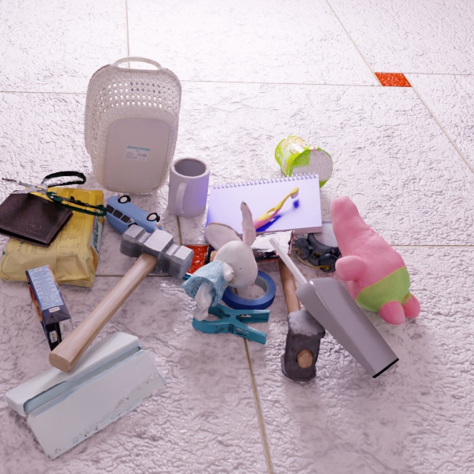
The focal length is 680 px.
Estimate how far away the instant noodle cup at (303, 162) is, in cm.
139.8
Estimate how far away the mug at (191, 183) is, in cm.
128.5
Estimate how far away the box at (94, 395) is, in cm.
95.1
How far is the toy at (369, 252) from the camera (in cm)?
112.2
